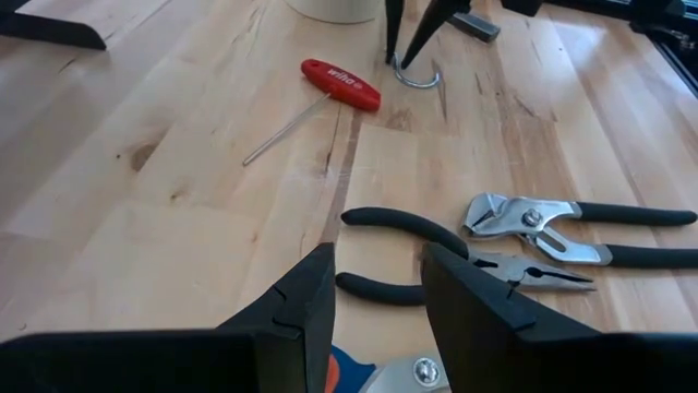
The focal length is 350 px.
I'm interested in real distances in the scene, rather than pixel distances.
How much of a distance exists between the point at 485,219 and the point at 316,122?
143 millimetres

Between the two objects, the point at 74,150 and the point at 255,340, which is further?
the point at 74,150

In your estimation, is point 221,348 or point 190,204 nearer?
point 221,348

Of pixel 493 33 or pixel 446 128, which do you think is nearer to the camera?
pixel 446 128

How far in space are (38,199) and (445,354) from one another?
0.769ft

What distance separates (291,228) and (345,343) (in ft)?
0.24

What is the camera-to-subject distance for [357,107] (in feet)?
0.96

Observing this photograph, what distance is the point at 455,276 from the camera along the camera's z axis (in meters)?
0.08

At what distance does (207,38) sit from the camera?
1.071 feet

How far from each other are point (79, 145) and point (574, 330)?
279mm

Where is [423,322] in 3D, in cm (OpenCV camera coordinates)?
(3.8, 6.5, 18.7)

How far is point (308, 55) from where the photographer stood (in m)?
0.33

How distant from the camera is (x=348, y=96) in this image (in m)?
0.29

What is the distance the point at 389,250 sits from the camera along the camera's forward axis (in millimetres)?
212

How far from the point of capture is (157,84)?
0.903 ft

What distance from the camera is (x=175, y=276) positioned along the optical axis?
0.602ft

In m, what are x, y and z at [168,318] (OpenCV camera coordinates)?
(-0.089, 0.057, 0.170)

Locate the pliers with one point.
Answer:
(480, 262)
